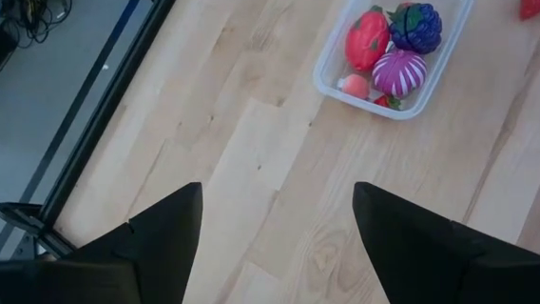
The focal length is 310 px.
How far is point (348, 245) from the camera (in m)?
0.339
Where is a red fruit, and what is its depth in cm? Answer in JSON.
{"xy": [367, 40], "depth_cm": 34.1}
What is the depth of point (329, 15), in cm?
41.4
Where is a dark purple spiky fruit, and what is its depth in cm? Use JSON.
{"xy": [415, 27], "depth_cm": 31.9}
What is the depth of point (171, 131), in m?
0.447
